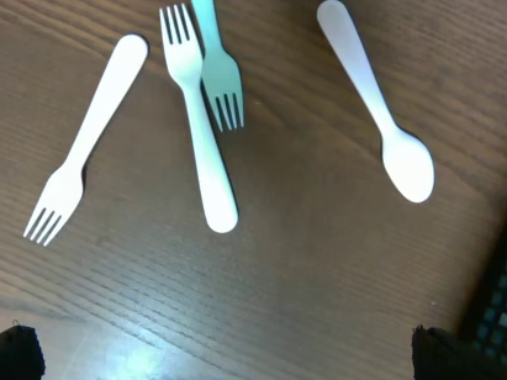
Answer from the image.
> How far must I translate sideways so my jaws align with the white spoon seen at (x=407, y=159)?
Looks like 5.2in to the right.
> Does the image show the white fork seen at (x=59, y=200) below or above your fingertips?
In the image, the white fork seen at (x=59, y=200) is above the fingertips.
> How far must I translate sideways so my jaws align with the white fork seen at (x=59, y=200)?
Looks like 4.5in to the left.
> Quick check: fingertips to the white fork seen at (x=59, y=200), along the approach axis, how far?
Around 7.3in to go.
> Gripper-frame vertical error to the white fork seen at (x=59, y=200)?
Go 1.9in down.
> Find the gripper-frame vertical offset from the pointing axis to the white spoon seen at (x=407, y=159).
Shift 0.9in down.
